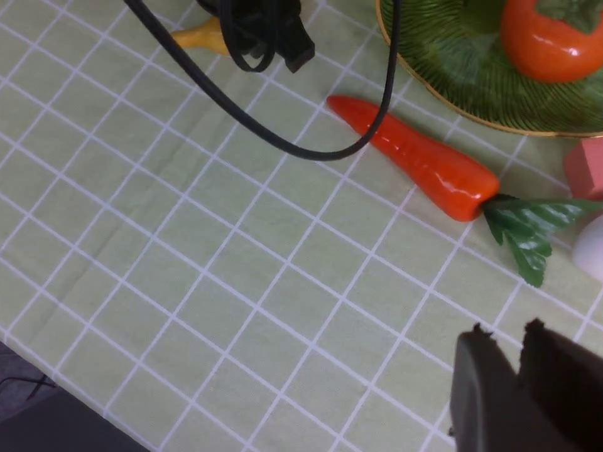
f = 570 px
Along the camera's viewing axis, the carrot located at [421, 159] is 40.7 cm out.
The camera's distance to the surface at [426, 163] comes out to 40.4 cm.
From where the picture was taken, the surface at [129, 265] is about 42.9 cm away.
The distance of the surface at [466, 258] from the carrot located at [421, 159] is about 7.9 cm.
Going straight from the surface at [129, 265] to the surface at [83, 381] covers 8.9 cm.
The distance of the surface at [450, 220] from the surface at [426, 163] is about 4.9 cm.
